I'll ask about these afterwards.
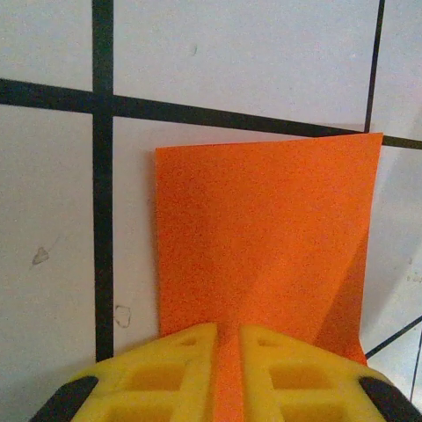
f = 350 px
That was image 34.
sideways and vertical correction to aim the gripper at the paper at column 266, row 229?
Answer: 0.5 inches to the right, 0.9 inches up
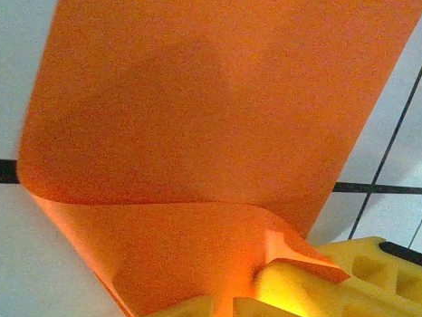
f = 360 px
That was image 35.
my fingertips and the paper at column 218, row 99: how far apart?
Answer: 2.2 inches
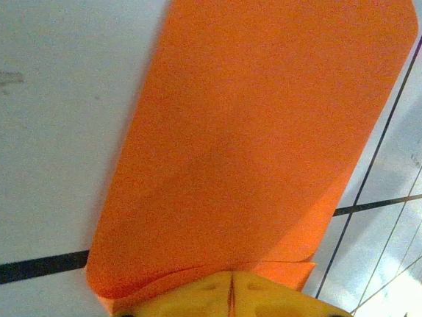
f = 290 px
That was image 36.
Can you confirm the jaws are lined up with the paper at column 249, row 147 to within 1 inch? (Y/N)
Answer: N
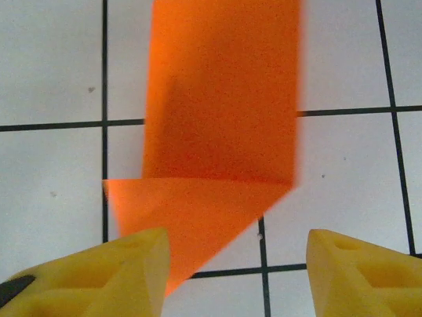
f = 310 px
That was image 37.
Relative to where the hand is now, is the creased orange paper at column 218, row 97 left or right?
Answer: left
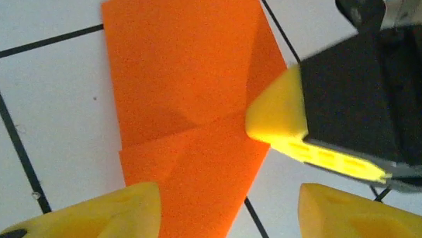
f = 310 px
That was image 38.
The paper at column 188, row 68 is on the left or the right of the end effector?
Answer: left
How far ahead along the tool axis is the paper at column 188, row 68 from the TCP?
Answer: 4.4 inches
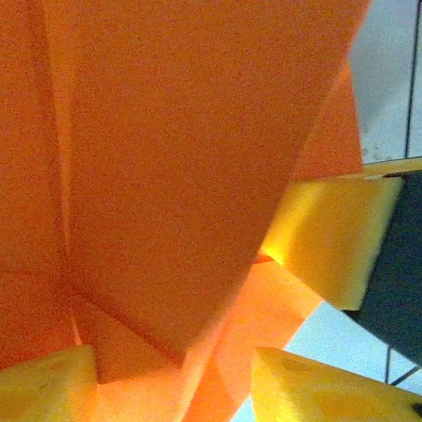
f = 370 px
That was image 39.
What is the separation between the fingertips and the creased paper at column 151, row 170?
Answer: 1.9 inches
